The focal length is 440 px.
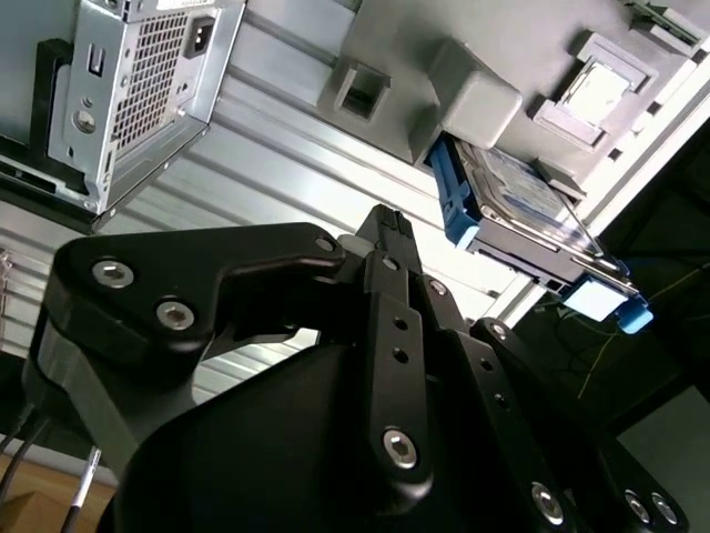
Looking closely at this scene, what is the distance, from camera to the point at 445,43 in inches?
12.06

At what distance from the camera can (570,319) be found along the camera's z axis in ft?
4.887

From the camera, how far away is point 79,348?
0.071 metres

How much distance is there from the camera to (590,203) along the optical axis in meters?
0.374

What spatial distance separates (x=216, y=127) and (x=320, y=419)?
33.0cm

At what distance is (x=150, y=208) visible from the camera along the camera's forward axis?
0.399 metres

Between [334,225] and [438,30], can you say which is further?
[334,225]

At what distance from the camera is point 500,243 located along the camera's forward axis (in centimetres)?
22.0

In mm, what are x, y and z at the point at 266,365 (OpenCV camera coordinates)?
(-100, 117, 506)

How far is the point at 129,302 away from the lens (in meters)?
0.070

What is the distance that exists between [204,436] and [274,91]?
32.0 cm

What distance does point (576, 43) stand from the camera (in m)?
0.301

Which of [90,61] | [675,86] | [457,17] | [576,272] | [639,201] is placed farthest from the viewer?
[639,201]

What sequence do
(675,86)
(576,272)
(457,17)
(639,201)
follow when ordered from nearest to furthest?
(576,272) → (457,17) → (675,86) → (639,201)

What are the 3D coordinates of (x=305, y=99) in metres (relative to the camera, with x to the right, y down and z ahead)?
(-0.037, -0.127, 0.339)

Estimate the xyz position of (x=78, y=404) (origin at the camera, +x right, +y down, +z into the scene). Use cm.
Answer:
(-4.7, 2.4, 7.4)

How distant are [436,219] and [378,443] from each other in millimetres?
341

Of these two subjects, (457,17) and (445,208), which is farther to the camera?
(457,17)

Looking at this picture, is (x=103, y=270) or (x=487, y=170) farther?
(x=487, y=170)

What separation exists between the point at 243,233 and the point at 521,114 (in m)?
0.293

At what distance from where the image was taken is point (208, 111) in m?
0.337

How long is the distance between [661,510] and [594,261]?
17.4 cm

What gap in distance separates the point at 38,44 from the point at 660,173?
4.612ft
